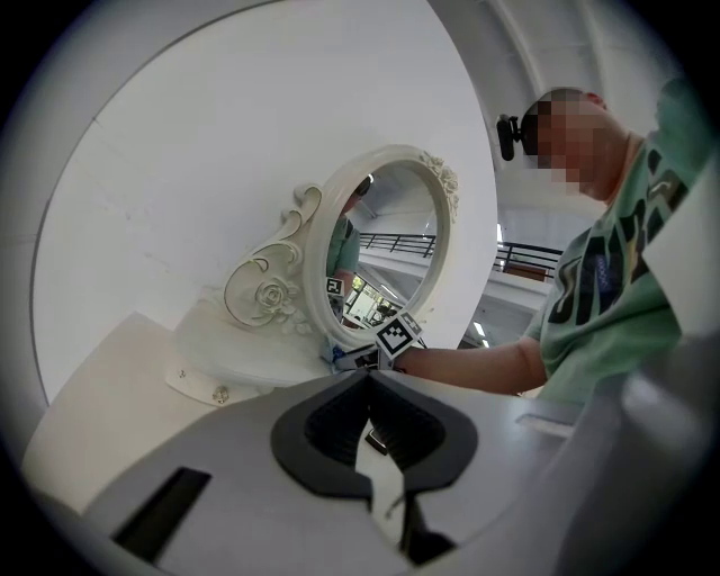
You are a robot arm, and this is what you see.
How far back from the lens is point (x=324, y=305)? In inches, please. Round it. Approximately 15 inches.
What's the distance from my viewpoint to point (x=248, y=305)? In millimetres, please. Point (x=248, y=305) sits about 289 millimetres away.
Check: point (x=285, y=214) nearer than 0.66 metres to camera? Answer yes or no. Yes
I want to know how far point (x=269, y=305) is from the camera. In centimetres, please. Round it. Around 30 centimetres.
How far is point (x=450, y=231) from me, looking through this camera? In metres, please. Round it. It's about 0.62 metres away.
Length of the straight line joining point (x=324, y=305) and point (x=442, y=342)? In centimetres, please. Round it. They're about 80 centimetres apart.
